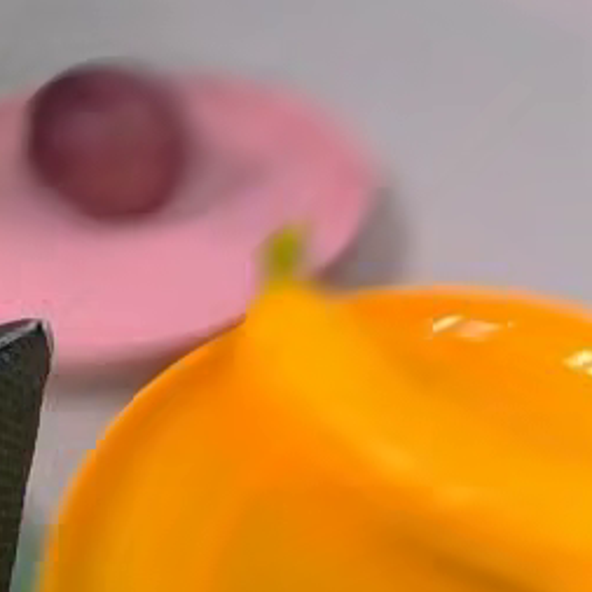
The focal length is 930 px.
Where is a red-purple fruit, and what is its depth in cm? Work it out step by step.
Position in the image: (108, 134)
Endpoints: (29, 141), (188, 141)
Apparent span = 188 - 29 = 159 px
Real span ≈ 6.4 cm
Depth = focal length × real span / apparent span = 930 × 6.4 / 159 = 37.4 cm
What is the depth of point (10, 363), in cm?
8.7
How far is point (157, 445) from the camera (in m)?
0.262
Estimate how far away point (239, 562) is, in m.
0.240
